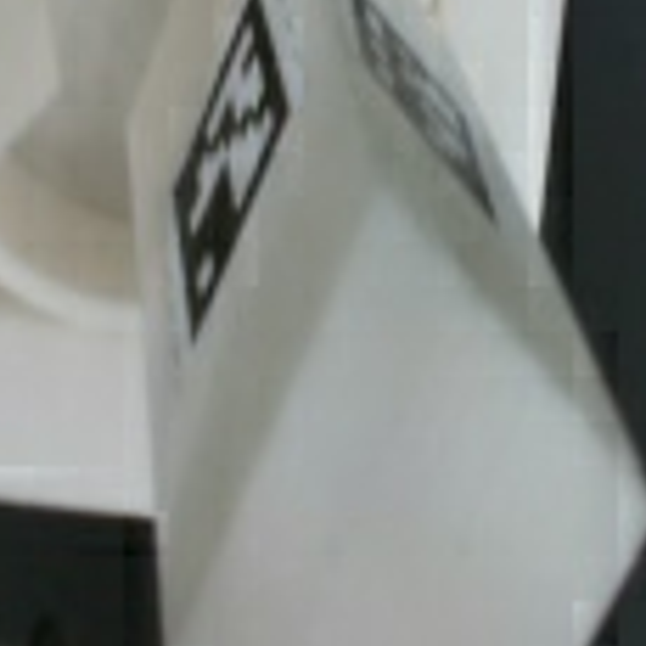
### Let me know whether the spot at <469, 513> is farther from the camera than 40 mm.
yes

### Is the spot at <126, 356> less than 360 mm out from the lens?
yes

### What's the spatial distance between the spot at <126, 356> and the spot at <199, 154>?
49 mm

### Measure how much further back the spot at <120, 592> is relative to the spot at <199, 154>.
89 mm

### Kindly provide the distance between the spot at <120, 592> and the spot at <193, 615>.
120 mm

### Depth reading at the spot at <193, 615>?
88 mm

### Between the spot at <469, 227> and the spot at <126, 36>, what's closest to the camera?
the spot at <469, 227>

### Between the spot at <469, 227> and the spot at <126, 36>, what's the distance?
92 mm

